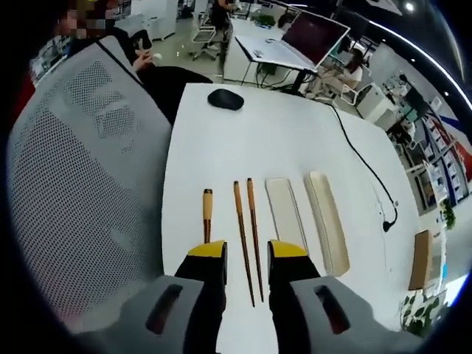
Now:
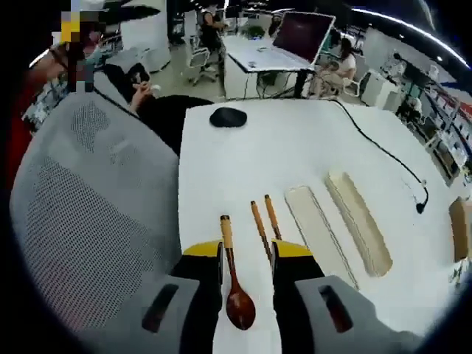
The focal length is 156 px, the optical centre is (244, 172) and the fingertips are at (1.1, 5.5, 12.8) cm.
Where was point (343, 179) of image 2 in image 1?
[321, 180]
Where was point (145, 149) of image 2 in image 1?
[141, 113]
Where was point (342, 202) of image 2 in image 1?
[316, 200]
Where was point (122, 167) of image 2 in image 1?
[116, 126]
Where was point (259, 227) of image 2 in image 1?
[238, 205]
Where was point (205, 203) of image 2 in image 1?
[191, 176]
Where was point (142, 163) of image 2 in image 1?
[135, 125]
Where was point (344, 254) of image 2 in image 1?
[308, 246]
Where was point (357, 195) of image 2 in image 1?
[330, 197]
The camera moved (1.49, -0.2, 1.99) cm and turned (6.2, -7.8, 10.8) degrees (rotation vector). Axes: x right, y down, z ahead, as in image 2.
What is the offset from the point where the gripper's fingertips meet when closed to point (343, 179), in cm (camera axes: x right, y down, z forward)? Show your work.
Match in image 1: (321, 180)
Lens distortion: too large to triangulate
Depth by eye ≈ 28.9 cm
Right of the camera ≈ 21.4 cm
Down from the camera ≈ 1.5 cm
Offset = (right, down, depth) - fingertips = (21.4, 1.5, 28.9) - (1.1, 5.5, 12.8) = (20.3, -4.0, 16.1) cm
Would closing now pinch that exact spot? no
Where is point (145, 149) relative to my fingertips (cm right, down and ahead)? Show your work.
Match in image 1: (141, 113)
Lens distortion: too large to triangulate
Depth by eye ≈ 26.1 cm
Right of the camera ≈ -19.5 cm
Down from the camera ≈ -4.6 cm
Offset = (right, down, depth) - fingertips = (-19.5, -4.6, 26.1) - (1.1, 5.5, 12.8) = (-20.6, -10.1, 13.3) cm
Would closing now pinch that exact spot? no
